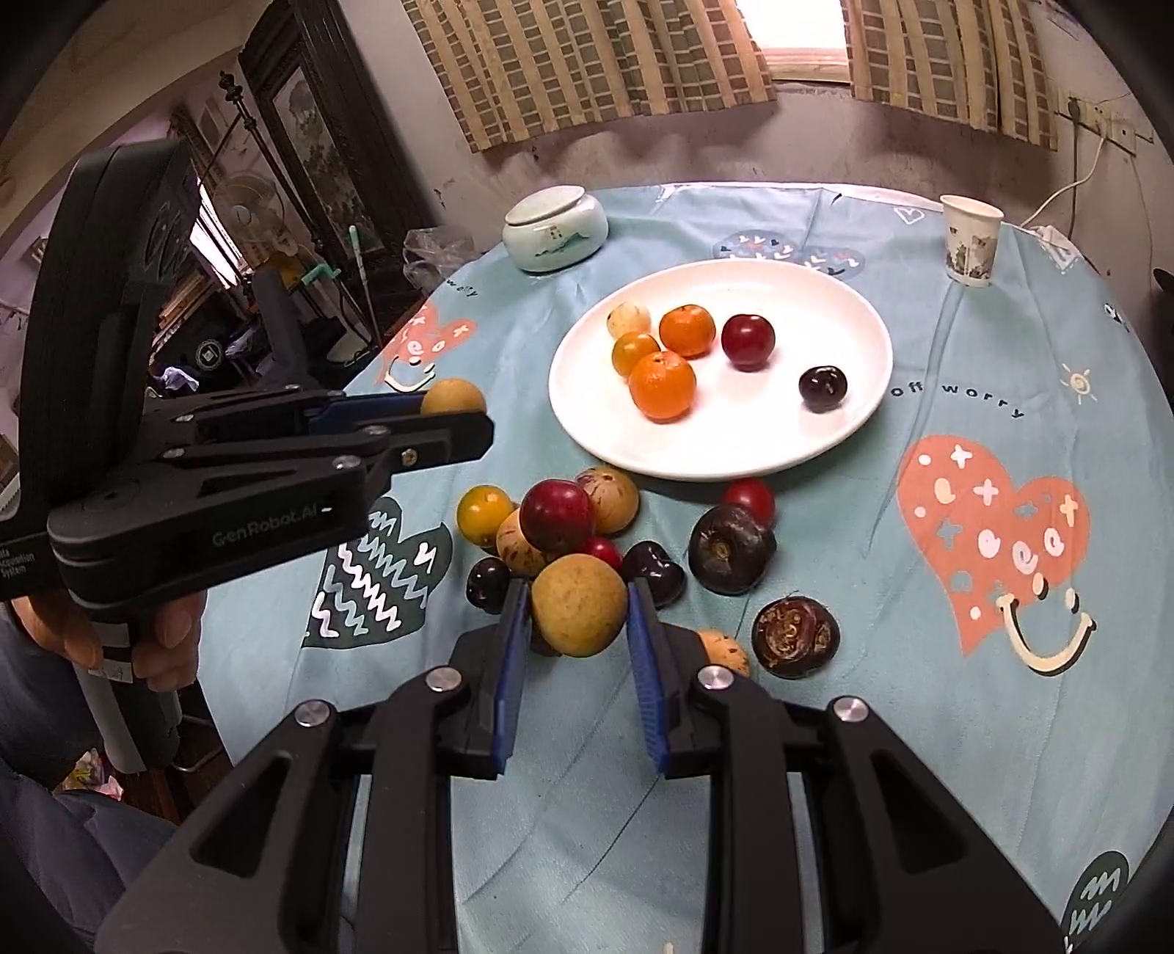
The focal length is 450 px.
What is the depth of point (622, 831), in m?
0.165
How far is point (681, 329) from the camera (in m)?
0.319
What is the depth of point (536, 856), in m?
0.164
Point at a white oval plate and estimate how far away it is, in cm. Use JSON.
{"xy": [748, 425], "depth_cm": 27.8}
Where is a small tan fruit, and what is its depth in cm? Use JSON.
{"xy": [580, 597], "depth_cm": 10.8}
